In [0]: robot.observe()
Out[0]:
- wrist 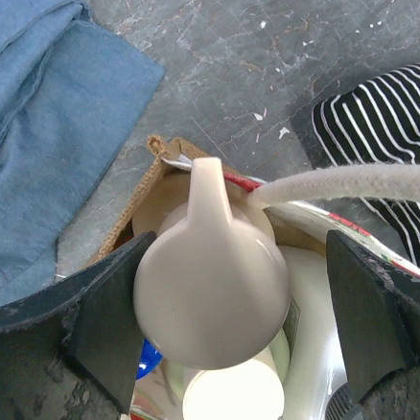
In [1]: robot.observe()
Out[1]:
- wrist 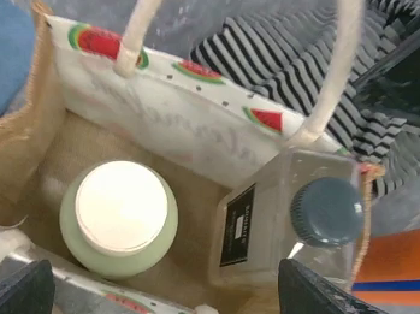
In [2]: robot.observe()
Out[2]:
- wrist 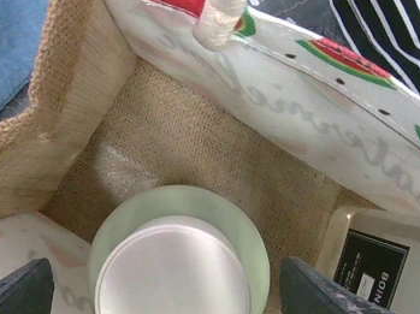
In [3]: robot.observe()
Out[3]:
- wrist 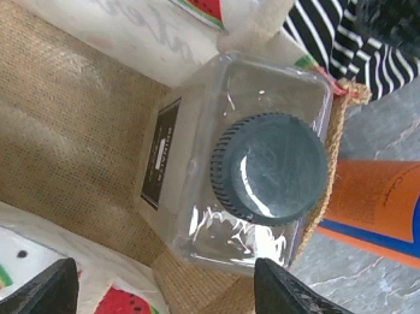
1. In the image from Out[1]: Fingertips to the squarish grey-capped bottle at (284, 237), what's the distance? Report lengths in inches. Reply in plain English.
Roughly 4.3 inches.
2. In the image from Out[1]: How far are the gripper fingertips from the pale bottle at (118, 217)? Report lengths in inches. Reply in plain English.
The fingertips are 3.7 inches from the pale bottle at (118, 217).
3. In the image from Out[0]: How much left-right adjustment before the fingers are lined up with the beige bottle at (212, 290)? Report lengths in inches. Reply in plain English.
0.3 inches to the left.
